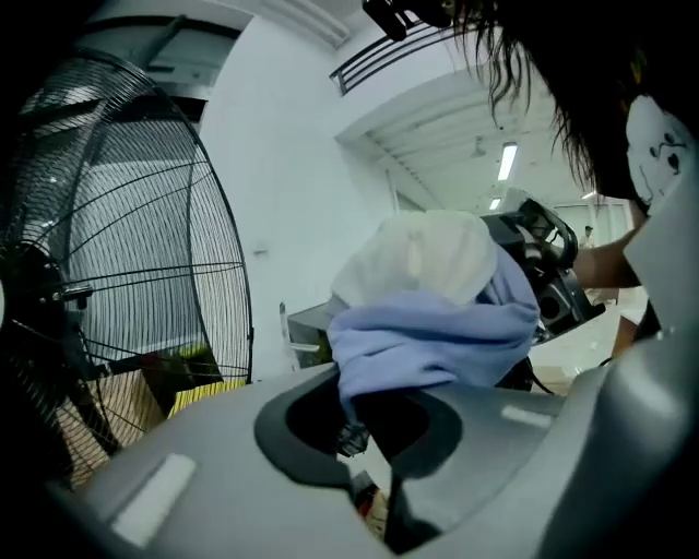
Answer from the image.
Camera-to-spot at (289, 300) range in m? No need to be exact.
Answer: Approx. 1.0 m.
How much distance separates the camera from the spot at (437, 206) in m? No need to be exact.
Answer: Approx. 4.4 m.
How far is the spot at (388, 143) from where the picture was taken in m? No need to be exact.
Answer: Approx. 1.8 m.
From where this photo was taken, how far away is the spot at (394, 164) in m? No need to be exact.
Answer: Approx. 2.2 m.
